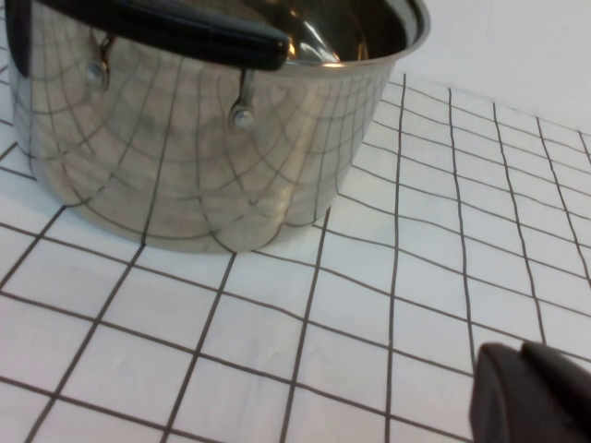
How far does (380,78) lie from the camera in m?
0.28

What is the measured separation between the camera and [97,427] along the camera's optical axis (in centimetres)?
22.7

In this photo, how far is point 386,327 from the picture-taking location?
31.1 cm

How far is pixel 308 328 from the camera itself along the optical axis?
0.29 metres

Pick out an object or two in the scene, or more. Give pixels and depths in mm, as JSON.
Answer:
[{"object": "pot", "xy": [193, 137], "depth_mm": 247}]

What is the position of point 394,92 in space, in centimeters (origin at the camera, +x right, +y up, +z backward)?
(9.3, 12.9, -51.4)

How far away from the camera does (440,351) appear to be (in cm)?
31.0

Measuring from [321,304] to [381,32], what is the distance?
17.3 centimetres

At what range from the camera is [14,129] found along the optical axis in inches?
13.05

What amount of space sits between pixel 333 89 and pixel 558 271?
23.8cm

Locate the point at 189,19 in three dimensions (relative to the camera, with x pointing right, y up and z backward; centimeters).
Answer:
(-3.1, 6.5, -17.1)

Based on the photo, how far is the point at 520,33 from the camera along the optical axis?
0.52m

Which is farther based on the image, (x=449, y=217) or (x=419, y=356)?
(x=449, y=217)

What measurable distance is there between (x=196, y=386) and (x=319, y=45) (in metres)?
0.28

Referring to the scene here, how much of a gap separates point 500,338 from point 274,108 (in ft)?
0.64

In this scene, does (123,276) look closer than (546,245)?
Yes

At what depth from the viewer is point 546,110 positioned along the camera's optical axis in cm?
56.4

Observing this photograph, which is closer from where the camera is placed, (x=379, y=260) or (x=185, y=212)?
(x=185, y=212)
